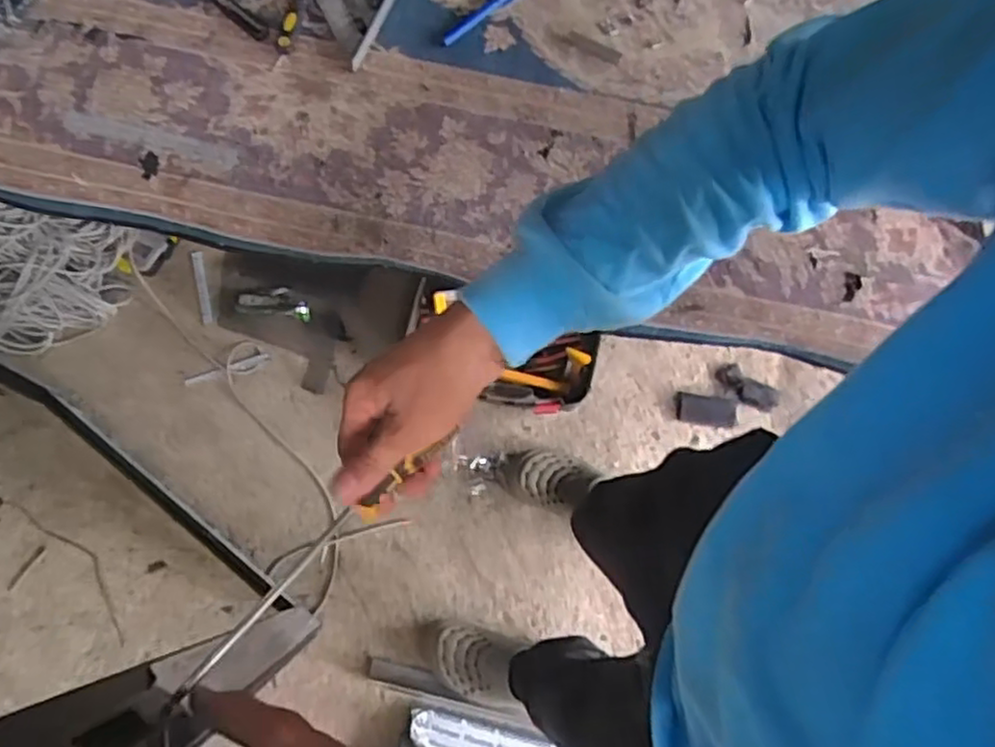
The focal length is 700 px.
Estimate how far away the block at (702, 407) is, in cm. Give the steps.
Edge pixels: (673, 406), (737, 414)
Real size ≈ 13.1 cm
Size in pixels = √((737 - 673)² + (414 - 406)²) = 64 px
Distance = focal length × real size / size in pixels = 700 × 13.1 / 64 = 143.3 cm
